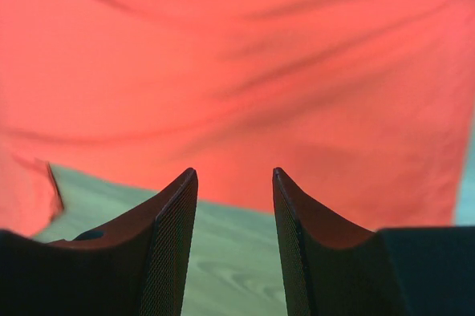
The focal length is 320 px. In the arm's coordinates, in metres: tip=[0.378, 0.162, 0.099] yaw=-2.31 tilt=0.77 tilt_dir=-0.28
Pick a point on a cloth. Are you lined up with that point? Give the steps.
Cloth: at (318, 58)
Where the gripper would land if lowered straight down: (284, 138)
Error right in the image ≈ 0.022 m
Error up in the image ≈ 0.054 m
Image right, in the arm's axes = (cos(yaw), sin(yaw)) = (cos(-2.31), sin(-2.31)) = (-0.674, -0.739)
Image up, in the arm's axes = (-sin(yaw), cos(yaw)) = (0.739, -0.674)
Move = error right × image right + error up × image up = 0.022 × (-0.674, -0.739) + 0.054 × (0.739, -0.674) = (0.025, -0.053) m
Goal = tip + move = (0.378, 0.162) + (0.025, -0.053) = (0.403, 0.109) m
Length of the move = √(0.025² + (-0.053)²) = 0.059 m
Lined up (within 0.02 m)? 0.059 ≥ 0.02, so no
